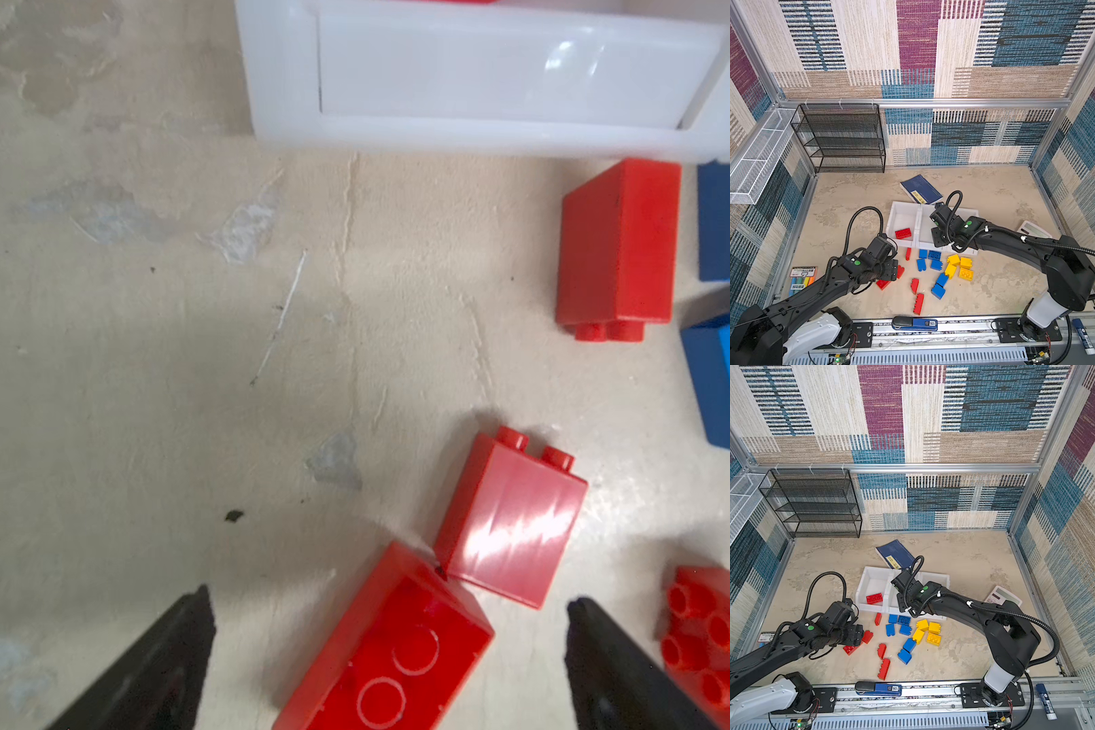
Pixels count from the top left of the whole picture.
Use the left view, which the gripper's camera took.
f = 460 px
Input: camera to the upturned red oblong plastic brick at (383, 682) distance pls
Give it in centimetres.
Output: 12.1 cm.
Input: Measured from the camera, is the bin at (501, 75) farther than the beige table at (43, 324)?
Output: No.
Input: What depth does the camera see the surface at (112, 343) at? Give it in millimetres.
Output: 135 mm.
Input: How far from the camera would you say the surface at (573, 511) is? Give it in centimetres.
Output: 13.1 cm.
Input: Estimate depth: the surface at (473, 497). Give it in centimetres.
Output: 13.0 cm.
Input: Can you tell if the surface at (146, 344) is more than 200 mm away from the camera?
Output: No.
